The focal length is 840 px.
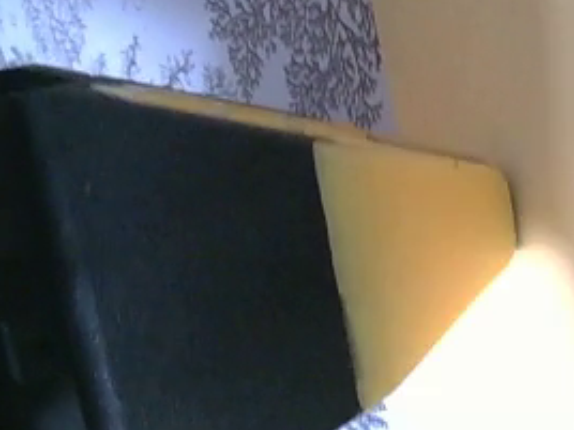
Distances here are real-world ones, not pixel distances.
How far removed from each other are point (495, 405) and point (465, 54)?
60mm

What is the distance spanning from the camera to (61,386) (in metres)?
0.113

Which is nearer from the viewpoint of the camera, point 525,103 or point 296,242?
point 296,242

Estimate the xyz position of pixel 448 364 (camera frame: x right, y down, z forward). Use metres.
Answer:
(0.029, 0.027, 0.149)

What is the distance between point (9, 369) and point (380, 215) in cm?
5.1

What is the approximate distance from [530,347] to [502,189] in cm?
2.7

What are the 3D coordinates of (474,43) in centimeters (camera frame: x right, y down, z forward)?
(3.0, -2.7, 13.1)

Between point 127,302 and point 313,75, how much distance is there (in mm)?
81

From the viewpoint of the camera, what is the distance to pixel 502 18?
0.125m

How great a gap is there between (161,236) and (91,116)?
1.6 centimetres

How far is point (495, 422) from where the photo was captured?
141mm

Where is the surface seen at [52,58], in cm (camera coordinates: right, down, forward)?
(-8.0, -5.4, 30.4)

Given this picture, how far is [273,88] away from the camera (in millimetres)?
185

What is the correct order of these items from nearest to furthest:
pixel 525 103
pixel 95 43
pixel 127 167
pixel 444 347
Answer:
pixel 127 167 < pixel 525 103 < pixel 444 347 < pixel 95 43

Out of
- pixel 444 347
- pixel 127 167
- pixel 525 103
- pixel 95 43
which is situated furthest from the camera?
pixel 95 43

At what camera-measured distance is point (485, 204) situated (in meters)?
0.122

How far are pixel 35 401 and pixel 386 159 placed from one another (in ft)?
0.181

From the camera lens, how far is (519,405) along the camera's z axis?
13.5 centimetres

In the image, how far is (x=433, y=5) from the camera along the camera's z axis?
0.452 feet

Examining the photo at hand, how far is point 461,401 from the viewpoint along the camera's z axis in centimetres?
14.7

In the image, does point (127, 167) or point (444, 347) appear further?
point (444, 347)

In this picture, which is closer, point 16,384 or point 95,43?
point 16,384

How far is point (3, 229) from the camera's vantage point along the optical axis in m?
0.108
